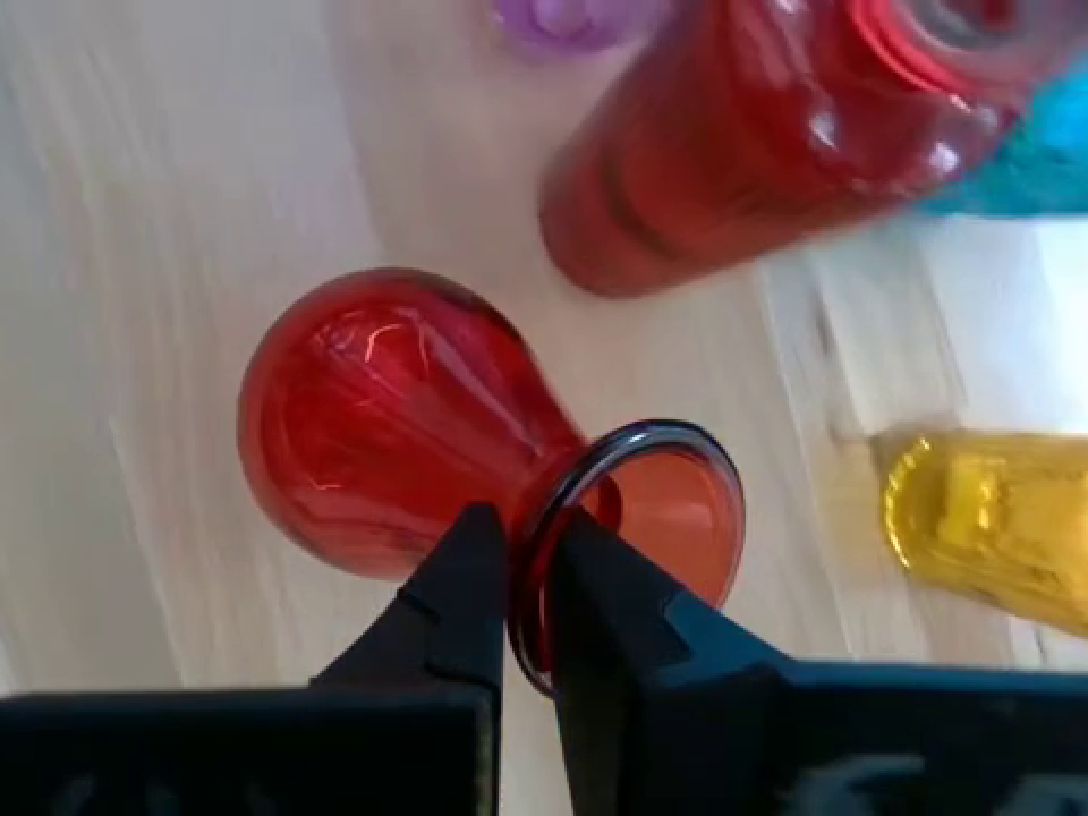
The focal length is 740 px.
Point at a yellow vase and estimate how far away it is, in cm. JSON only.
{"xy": [1021, 513], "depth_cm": 22.0}
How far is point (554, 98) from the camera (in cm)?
21.5
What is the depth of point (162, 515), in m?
0.206
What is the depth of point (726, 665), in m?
0.060
